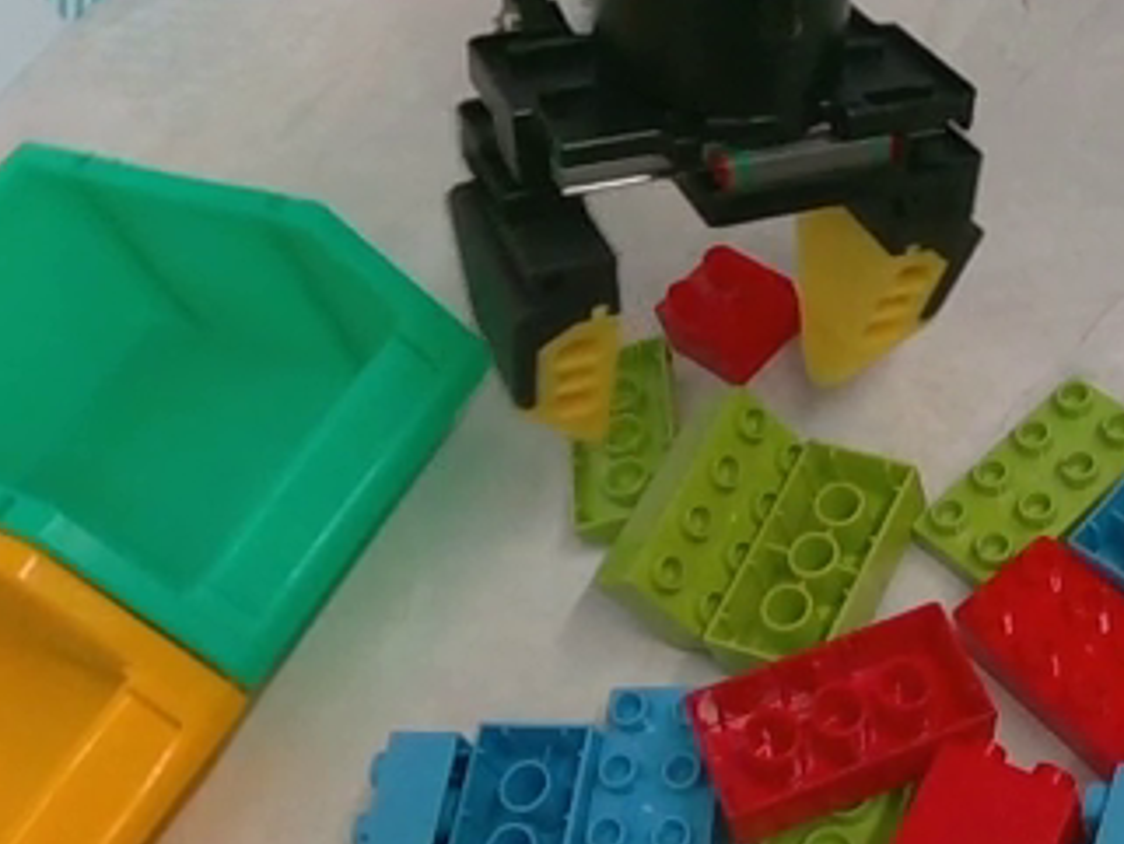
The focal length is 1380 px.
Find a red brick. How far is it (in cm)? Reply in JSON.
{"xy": [733, 306], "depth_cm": 41.0}
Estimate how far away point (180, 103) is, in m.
0.60
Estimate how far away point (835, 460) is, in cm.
36.6
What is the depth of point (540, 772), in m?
0.34
